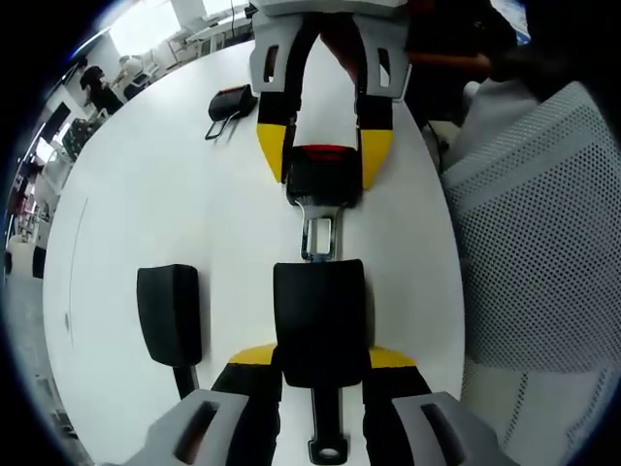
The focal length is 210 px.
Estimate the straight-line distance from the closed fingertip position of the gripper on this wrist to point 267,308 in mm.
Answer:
45

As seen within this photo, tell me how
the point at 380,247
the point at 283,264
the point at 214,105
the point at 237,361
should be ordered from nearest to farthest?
the point at 237,361 → the point at 283,264 → the point at 380,247 → the point at 214,105

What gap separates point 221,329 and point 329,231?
10.5cm

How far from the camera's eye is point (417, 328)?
4.86 inches

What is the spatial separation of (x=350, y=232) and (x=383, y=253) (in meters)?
0.028

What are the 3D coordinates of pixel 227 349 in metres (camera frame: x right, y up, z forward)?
(-0.067, -0.074, 0.124)

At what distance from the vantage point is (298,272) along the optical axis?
10.6 centimetres

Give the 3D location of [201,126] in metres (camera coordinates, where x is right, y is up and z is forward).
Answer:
(-0.143, 0.145, 0.187)

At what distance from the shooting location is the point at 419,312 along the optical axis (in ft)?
0.415

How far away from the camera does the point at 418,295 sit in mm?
129

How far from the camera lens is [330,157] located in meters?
0.129

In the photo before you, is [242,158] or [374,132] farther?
[242,158]

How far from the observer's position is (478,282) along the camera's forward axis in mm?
135

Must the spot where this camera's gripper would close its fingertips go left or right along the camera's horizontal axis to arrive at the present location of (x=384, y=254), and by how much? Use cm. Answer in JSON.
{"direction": "right", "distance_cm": 4.1}

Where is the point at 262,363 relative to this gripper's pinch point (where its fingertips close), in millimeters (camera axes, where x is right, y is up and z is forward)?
(-30, 5, -35)

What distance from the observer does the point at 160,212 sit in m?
0.158

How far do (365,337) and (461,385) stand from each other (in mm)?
112

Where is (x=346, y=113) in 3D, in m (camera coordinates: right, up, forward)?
(0.027, 0.136, 0.177)

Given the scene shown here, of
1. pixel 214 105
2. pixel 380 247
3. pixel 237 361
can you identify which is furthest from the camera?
pixel 214 105

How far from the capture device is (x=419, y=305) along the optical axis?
12.8cm

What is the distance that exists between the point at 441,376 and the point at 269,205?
186mm

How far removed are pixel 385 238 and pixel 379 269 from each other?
0.023 metres

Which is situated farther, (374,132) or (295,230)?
(295,230)

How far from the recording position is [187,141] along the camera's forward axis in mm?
182

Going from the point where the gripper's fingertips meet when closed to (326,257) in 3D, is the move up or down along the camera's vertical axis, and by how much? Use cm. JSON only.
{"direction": "up", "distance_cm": 5.1}

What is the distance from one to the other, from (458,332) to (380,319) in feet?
0.218
